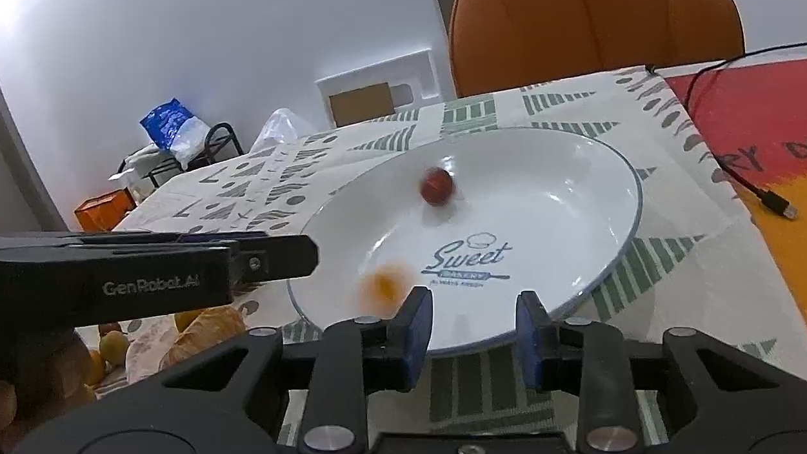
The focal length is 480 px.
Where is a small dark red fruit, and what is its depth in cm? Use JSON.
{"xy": [438, 185], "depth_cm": 33.0}
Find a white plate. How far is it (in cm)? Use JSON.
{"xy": [542, 214], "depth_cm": 29.9}
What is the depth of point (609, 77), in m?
0.494
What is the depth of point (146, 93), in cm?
180.3
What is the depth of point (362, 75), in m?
1.712
